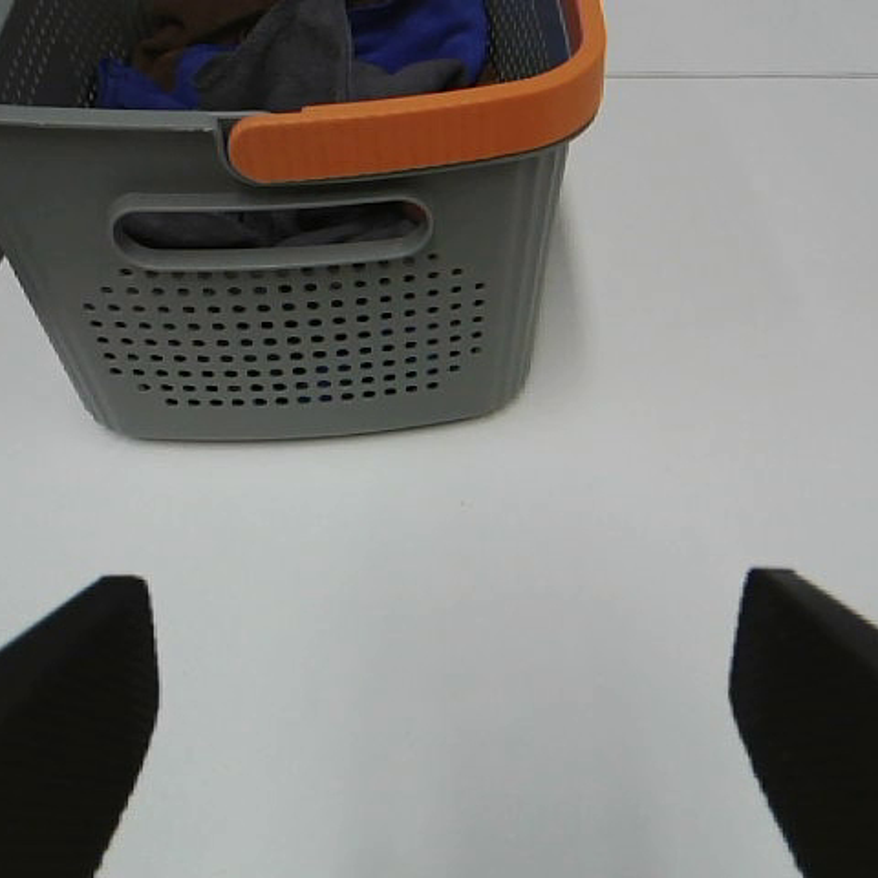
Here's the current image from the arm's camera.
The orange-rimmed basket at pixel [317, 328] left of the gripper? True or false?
true
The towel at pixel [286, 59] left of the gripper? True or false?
true
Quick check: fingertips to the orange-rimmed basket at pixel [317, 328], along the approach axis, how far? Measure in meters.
The orange-rimmed basket at pixel [317, 328]: 0.277 m.
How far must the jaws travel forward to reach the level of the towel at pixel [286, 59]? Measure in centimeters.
About 38.0 cm along the axis.
